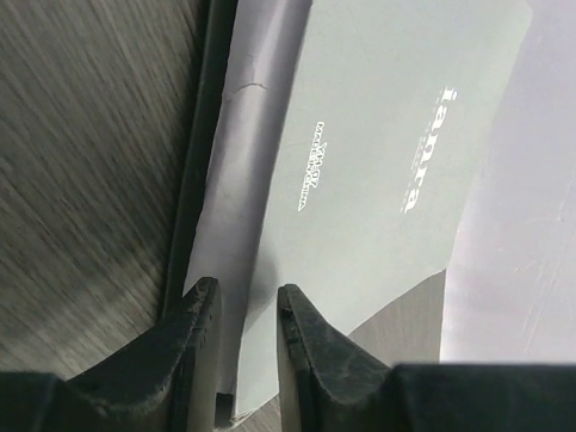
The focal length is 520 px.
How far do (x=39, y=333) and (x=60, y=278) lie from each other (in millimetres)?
15

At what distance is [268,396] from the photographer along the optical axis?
185 millimetres

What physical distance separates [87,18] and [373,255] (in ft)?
0.519

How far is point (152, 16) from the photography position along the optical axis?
12.6cm

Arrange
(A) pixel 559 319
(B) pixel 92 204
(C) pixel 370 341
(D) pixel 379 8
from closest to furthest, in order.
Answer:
(B) pixel 92 204, (D) pixel 379 8, (C) pixel 370 341, (A) pixel 559 319

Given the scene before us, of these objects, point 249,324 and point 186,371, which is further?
point 249,324

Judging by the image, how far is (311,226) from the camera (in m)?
0.170

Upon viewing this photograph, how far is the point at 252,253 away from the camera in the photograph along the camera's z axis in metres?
0.147

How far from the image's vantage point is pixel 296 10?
127mm

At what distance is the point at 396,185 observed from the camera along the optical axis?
0.221 metres

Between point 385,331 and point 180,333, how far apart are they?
346 millimetres

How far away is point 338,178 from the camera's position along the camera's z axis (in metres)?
0.173

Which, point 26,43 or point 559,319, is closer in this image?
point 26,43

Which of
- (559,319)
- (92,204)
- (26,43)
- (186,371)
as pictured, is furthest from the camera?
(559,319)

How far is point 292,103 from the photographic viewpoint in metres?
0.136

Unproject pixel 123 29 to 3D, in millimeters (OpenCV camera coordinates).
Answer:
(-39, -44, 120)

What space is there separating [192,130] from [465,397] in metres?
0.127

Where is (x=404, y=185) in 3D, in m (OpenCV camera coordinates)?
(0.051, -0.013, 0.230)

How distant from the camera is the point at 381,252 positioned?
238 millimetres

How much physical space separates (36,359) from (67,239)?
0.033 metres

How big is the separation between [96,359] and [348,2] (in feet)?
0.403

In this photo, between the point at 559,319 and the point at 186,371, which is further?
the point at 559,319

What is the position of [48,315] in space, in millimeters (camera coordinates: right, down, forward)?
(-61, 25, 127)
